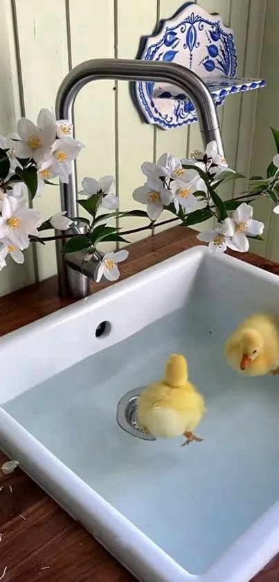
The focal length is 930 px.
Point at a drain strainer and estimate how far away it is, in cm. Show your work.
Pixel: (131, 415)
Endpoints: (126, 392), (138, 438)
Apparent size = √((138 - 126)² + (438 - 392)²) = 48 px
Actual size ≈ 7.5 cm
Depth = focal length × actual size / apparent size = 930 × 7.5 / 48 = 145.3 cm
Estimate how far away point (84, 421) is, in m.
1.47
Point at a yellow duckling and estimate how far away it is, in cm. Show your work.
Pixel: (172, 404)
Endpoints: (168, 437), (176, 354)
Apparent size = √((176 - 168)² + (437 - 354)²) = 83 px
Actual size ≈ 12.9 cm
Depth = focal length × actual size / apparent size = 930 × 12.9 / 83 = 144.5 cm
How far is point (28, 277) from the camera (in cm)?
164.9
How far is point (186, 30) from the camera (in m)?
1.75
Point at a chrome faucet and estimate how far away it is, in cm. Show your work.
Pixel: (66, 107)
Endpoints: (59, 292), (157, 61)
Apparent size = √((157 - 59)² + (292 - 61)²) = 251 px
Actual size ≈ 36.5 cm
Depth = focal length × actual size / apparent size = 930 × 36.5 / 251 = 135.2 cm
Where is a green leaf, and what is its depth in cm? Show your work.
Pixel: (218, 204)
Endpoints: (210, 186), (223, 220)
Apparent size = √((223 - 210)² + (220 - 186)²) = 36 px
Actual size ≈ 4.9 cm
Depth = focal length × actual size / apparent size = 930 × 4.9 / 36 = 126.6 cm
